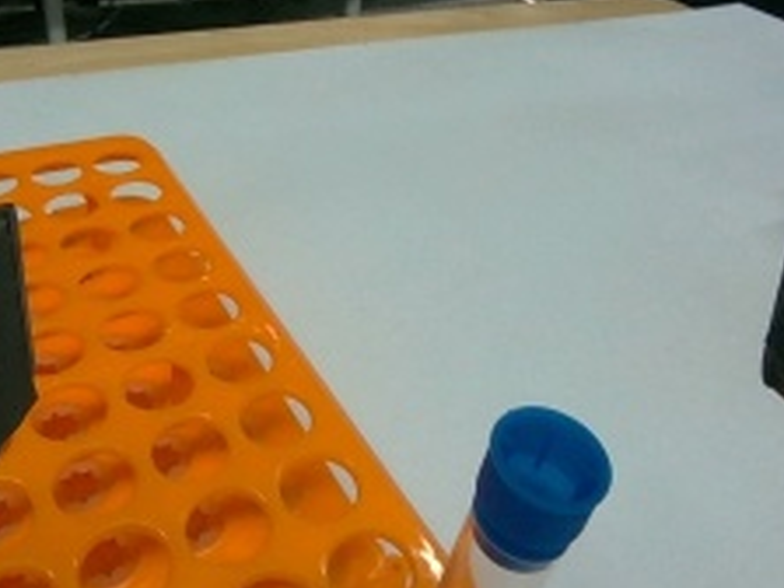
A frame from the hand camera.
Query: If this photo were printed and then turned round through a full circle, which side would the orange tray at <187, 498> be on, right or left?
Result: Left
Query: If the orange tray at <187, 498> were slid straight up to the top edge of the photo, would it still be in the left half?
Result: Yes
